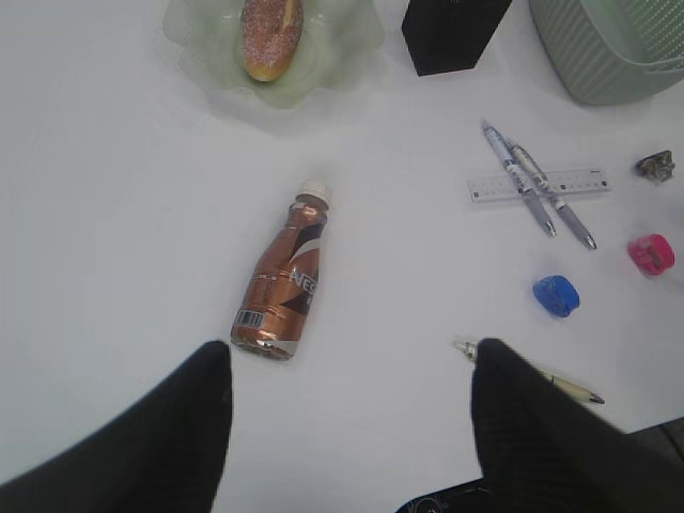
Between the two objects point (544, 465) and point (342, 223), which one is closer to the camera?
point (544, 465)

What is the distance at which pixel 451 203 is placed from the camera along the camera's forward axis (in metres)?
0.555

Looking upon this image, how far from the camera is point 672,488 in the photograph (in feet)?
0.212

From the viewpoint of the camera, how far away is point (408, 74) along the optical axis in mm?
608

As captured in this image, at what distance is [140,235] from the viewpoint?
49.3 centimetres

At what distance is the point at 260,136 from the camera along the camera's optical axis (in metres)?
0.551

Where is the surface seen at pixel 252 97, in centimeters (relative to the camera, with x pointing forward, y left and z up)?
(56.5, 9.7, 15.2)

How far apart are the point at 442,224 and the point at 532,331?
0.136 meters

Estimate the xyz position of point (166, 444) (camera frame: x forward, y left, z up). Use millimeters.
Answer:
(81, 27, -31)

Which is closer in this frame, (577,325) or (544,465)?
(544,465)

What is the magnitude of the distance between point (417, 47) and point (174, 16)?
261 millimetres

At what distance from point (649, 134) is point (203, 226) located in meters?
0.524

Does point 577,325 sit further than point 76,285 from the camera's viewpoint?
Yes

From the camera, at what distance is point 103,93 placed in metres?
0.541

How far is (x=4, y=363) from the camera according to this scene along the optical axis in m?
0.438

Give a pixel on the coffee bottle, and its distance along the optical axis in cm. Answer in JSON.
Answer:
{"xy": [285, 290], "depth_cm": 43.8}

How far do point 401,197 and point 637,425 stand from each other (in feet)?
1.024

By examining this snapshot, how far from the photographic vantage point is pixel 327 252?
514 mm
